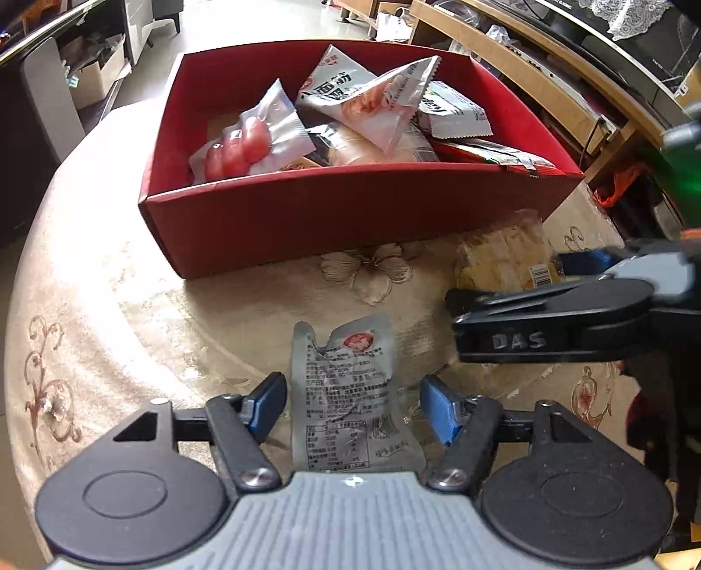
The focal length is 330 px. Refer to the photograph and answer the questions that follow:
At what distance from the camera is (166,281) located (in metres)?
0.169

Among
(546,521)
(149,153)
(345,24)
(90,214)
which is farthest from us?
(345,24)

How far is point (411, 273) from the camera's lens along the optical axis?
0.199m

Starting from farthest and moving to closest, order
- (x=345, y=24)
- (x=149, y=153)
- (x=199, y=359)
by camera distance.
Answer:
1. (x=345, y=24)
2. (x=199, y=359)
3. (x=149, y=153)

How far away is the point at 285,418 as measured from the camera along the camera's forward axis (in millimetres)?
151

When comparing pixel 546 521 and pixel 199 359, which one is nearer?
pixel 546 521

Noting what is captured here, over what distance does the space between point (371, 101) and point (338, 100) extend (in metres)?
0.029

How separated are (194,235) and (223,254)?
0.023 meters

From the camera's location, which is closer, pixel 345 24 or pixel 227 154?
pixel 227 154

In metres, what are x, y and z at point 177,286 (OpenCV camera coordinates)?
(-0.102, -0.010, 0.169)

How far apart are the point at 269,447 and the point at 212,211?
11.3 cm

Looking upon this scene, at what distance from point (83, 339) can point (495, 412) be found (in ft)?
0.689

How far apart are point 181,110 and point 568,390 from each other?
0.331 meters

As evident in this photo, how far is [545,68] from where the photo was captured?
0.427m

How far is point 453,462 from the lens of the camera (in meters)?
0.065

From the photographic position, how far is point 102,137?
208mm

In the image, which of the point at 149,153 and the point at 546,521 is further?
the point at 149,153

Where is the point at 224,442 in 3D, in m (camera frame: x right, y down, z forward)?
(-0.033, 0.035, 0.073)

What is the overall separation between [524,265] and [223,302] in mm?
179

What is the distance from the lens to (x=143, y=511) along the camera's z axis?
0.041 m

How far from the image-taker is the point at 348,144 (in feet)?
0.597

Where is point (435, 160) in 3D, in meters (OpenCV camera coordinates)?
(0.053, -0.092, 0.192)

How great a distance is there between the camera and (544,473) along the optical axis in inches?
2.12
